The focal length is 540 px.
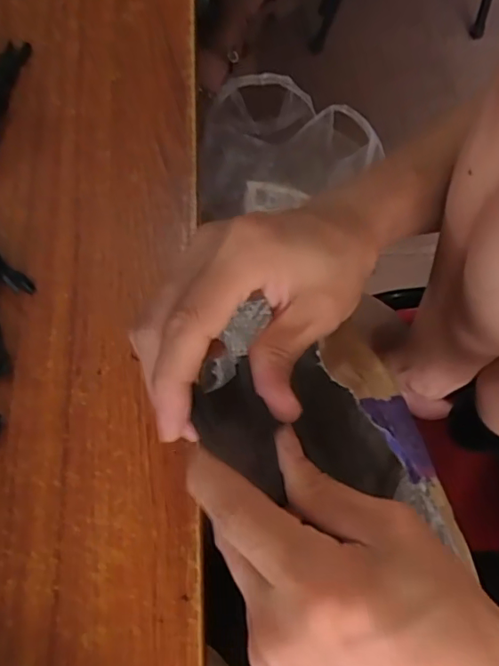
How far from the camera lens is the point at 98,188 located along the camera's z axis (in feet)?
1.008

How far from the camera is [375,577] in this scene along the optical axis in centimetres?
15.2

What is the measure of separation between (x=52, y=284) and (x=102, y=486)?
0.360 ft

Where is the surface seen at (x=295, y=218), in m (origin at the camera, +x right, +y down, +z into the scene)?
(0.018, -0.044, 0.208)

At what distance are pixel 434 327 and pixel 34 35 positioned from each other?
312 mm

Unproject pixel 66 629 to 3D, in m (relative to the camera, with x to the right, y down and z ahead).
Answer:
(-0.079, 0.128, 0.227)

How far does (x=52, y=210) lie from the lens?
0.300 metres

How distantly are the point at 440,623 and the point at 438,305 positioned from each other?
204mm

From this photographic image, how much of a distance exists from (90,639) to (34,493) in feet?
0.224

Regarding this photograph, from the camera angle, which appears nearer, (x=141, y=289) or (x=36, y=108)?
(x=141, y=289)

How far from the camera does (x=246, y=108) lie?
2.599ft

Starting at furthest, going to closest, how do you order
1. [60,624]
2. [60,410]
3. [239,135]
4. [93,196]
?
[239,135]
[93,196]
[60,410]
[60,624]

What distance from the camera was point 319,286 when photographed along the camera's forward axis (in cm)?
21.0

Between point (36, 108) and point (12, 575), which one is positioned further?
point (36, 108)

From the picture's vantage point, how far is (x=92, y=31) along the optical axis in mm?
347

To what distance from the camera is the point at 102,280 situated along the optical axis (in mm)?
285

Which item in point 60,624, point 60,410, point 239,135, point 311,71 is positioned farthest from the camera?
point 311,71

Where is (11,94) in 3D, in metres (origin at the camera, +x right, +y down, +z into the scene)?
(-0.143, -0.143, 0.324)

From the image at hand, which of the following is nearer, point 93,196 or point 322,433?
point 93,196

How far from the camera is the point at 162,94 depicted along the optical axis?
1.078ft

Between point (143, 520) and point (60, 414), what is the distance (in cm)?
6.6

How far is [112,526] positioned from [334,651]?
131 mm

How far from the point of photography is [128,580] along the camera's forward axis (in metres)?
0.235
